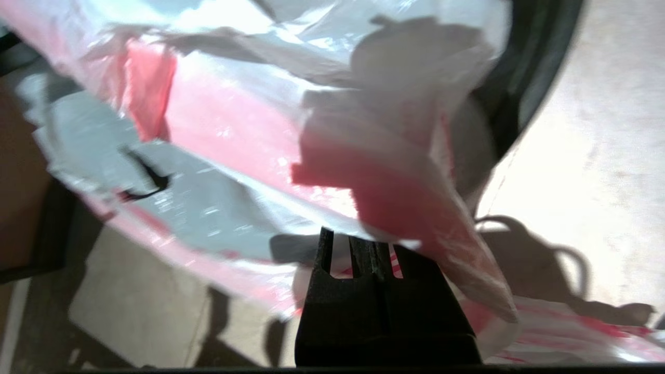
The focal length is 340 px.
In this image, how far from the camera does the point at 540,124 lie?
35.2 cm

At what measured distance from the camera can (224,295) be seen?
49.7 centimetres

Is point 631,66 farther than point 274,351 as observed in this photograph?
No

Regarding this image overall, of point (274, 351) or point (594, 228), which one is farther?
point (274, 351)

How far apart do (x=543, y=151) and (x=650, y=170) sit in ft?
0.307

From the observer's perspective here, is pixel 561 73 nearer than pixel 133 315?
Yes

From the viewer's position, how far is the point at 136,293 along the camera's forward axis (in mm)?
545

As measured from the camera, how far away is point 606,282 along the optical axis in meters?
0.339

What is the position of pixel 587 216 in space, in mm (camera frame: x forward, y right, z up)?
(342, 261, -30)

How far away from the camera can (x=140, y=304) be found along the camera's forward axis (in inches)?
21.36

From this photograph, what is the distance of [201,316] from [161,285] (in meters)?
0.087

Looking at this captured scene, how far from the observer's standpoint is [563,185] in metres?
0.347

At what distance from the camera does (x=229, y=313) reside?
1.615 ft

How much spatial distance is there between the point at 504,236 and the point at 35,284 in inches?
31.44

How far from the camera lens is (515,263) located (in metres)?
0.365

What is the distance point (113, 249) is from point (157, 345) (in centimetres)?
17.7

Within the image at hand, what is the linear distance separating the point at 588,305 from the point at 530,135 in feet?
0.612

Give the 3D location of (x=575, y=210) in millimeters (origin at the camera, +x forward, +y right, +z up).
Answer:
(345, 250, -25)

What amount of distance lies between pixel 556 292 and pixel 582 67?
23.4cm

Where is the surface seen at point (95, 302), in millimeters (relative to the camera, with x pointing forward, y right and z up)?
(573, -414, -201)

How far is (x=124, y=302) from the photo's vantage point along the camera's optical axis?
553 mm
